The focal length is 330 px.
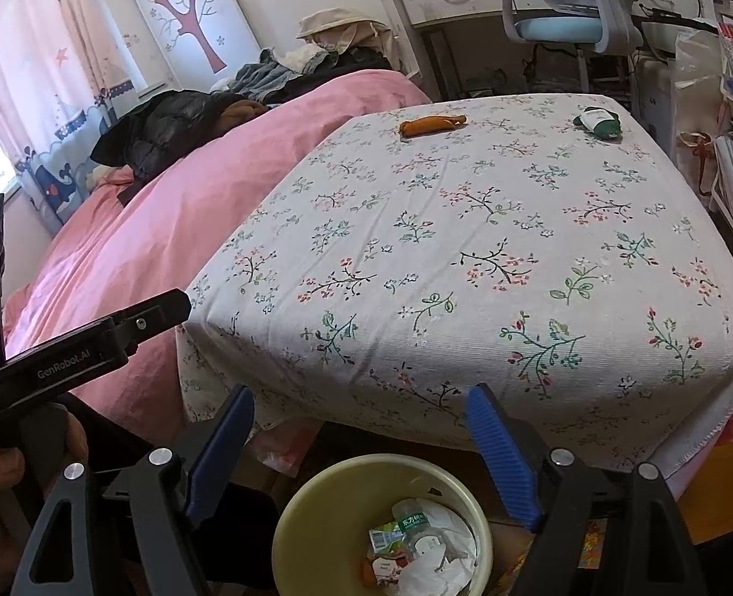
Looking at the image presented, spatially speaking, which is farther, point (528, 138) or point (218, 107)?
point (218, 107)

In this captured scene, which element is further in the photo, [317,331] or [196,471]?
[317,331]

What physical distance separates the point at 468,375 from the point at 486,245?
9.7 centimetres

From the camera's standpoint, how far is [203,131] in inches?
34.93

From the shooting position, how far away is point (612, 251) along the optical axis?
176mm

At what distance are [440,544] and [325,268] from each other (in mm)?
366

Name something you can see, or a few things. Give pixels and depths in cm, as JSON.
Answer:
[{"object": "floral tablecloth", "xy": [470, 253], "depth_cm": 22.4}, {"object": "orange wrapper", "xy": [432, 124], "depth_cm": 40.7}, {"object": "pale yellow bin", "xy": [308, 534], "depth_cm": 31.2}]

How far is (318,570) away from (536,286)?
0.409 metres

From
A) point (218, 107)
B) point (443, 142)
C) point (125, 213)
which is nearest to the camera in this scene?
point (443, 142)

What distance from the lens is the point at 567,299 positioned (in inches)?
6.53

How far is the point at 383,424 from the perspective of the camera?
263mm

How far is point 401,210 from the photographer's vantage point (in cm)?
29.4

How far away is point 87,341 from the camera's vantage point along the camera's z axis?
0.325 feet

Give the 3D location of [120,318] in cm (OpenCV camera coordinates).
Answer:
(-10.9, 0.9, 11.9)

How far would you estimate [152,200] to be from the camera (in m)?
0.559

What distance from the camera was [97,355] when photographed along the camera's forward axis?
102 mm

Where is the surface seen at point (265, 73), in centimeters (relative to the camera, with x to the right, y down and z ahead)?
(-37.1, -84.2, 100.0)

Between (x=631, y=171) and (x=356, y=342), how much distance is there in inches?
11.69
